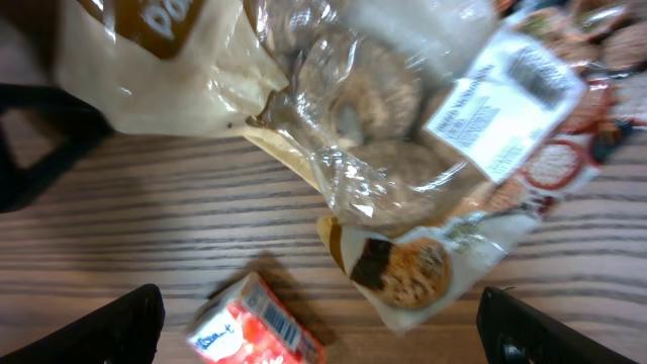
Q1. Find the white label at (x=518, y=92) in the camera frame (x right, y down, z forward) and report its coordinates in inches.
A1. (2.9, -1.3, 4.8)

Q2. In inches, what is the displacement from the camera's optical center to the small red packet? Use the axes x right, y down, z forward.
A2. (-1.6, 3.2, 7.0)

